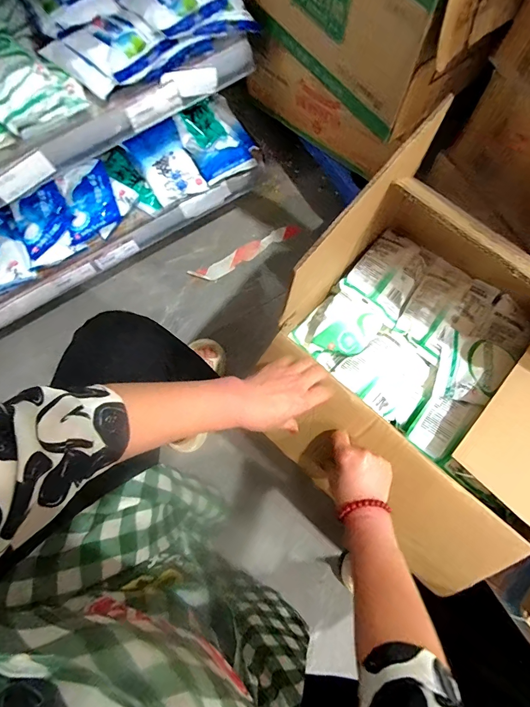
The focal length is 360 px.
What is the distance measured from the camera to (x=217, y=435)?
0.780 meters

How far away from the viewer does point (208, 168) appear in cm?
73.7

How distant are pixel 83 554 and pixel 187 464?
1.351 ft

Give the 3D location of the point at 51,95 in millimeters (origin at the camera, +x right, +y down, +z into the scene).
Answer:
(-303, -366, 517)

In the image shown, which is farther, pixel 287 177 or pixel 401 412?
pixel 287 177

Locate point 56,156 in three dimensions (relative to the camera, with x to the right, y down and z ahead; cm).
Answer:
(-33.0, -31.2, 57.7)

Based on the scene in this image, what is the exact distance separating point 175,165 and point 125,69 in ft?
0.618

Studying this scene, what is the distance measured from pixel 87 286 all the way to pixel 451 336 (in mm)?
772

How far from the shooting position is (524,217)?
1.893 ft

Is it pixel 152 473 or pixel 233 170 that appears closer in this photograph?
pixel 152 473

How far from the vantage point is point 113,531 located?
37.7 centimetres

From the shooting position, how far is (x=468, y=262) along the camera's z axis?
1.404 feet

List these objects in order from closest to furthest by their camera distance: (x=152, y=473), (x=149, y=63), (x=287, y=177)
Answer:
1. (x=152, y=473)
2. (x=149, y=63)
3. (x=287, y=177)

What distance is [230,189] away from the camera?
776 mm

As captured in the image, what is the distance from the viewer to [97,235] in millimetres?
722

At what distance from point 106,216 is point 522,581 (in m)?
0.965

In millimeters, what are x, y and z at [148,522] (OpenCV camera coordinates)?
(-128, 187, 404)

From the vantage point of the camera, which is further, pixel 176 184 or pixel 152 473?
pixel 176 184

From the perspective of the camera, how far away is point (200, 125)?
710mm

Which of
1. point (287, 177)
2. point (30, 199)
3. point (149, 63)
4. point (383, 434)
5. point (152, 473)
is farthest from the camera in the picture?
point (287, 177)

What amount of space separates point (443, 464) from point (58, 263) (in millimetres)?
782

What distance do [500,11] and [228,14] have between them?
1.212 feet

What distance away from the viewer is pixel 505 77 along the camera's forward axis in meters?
0.490
